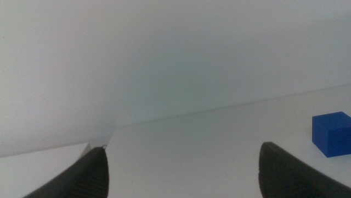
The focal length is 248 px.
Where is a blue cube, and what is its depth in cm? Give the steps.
Location: (332, 134)
Opposite edges: (331, 113), (331, 156)
Span in pixels = 156 − 113 = 43 px
Real span ≈ 7.2 cm
Distance from the camera = focal length × real span / span in pixels = 248 × 7.2 / 43 = 41.5 cm
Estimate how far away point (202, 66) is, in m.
0.605
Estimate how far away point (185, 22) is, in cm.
57.0
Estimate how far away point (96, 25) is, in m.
0.572
